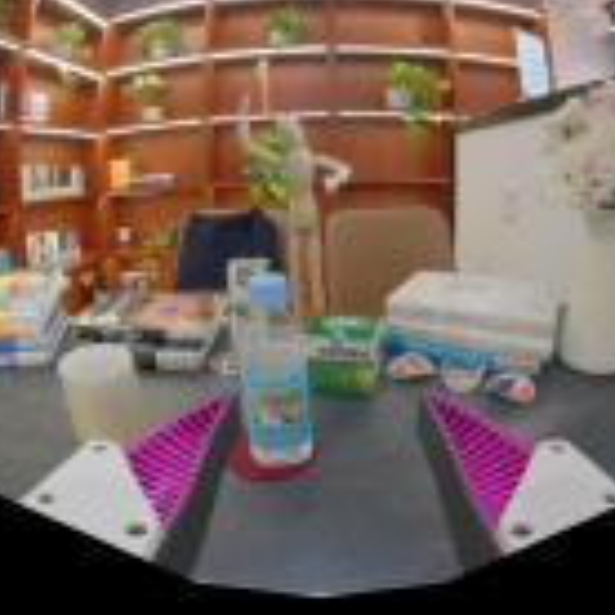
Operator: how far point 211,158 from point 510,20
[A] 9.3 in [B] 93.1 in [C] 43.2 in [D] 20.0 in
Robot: [B]
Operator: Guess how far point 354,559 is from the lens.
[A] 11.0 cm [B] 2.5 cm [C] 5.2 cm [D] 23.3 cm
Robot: [D]
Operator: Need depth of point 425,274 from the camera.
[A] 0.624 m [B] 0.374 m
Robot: [A]
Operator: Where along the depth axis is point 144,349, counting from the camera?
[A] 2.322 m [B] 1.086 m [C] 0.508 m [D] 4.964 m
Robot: [C]
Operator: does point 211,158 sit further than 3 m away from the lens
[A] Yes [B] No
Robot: [B]
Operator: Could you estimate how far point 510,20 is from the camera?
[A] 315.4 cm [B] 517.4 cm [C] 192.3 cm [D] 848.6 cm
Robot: [C]
